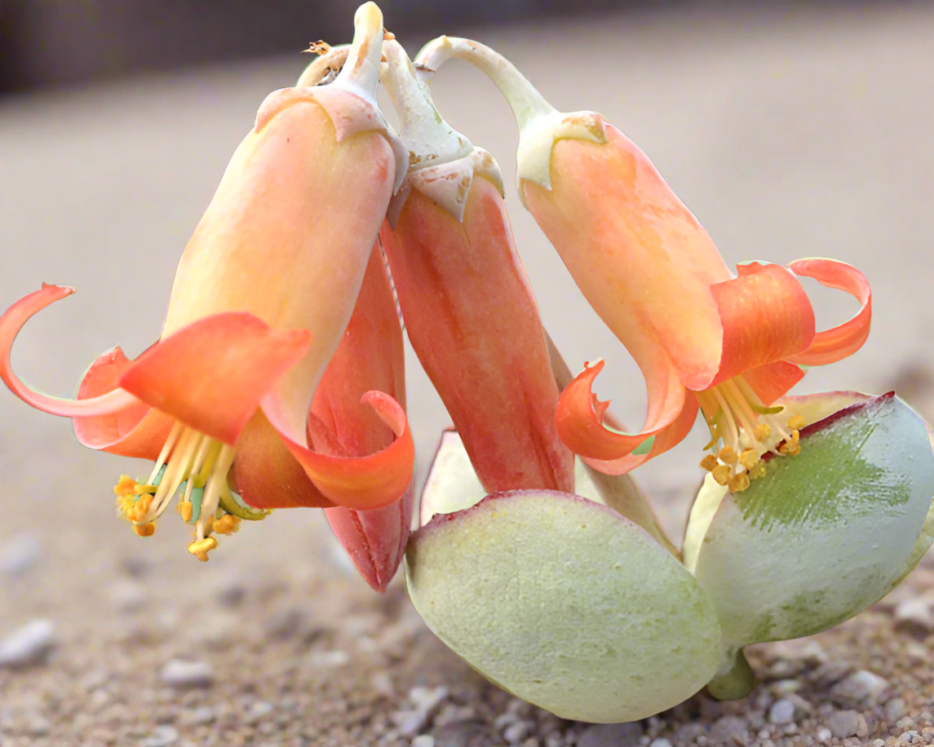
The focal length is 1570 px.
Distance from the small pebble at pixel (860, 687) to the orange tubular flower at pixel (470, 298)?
Somewhere around 50 millimetres.

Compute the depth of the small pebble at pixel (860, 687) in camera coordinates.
I'd estimate 140 millimetres.

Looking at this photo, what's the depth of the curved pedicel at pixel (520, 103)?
Looks like 130 millimetres.

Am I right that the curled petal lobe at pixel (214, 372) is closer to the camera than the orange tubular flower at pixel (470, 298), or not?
Yes.

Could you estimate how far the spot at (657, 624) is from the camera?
About 121 millimetres.

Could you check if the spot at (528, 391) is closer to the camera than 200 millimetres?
Yes.

